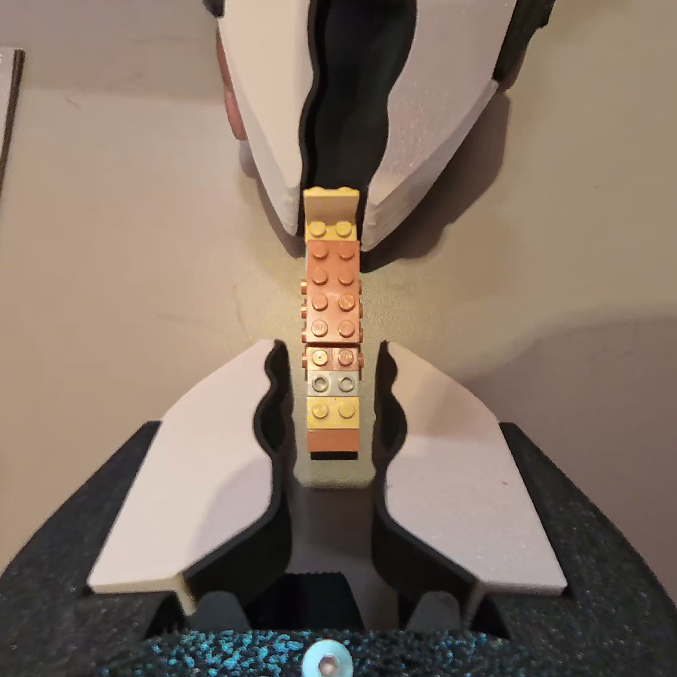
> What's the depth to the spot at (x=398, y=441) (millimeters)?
about 87 millimeters
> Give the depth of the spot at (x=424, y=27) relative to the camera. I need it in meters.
about 0.107 meters
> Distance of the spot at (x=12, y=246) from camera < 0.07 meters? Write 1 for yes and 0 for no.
0
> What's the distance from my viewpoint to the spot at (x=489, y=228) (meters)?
about 0.158 meters
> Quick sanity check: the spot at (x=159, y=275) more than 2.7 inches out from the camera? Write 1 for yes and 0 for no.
1
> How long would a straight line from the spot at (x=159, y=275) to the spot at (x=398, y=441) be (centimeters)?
about 10.7 centimeters
